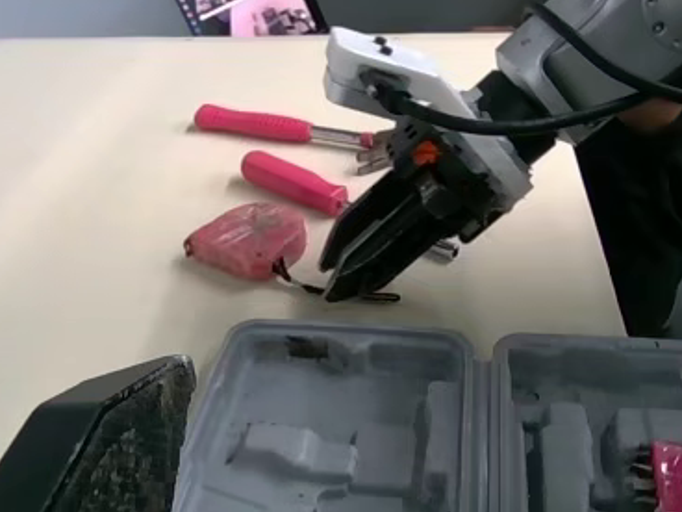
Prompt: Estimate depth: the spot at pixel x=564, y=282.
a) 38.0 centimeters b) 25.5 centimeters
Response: a)

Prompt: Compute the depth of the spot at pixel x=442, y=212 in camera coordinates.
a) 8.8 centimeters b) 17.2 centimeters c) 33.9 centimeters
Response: c)

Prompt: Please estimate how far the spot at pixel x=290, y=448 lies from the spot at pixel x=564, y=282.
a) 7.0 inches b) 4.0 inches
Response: a)

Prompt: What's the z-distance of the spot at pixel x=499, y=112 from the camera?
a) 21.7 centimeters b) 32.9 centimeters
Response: b)

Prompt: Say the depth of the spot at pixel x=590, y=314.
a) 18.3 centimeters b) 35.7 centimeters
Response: b)

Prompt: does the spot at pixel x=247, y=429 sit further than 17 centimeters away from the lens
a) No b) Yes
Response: b)

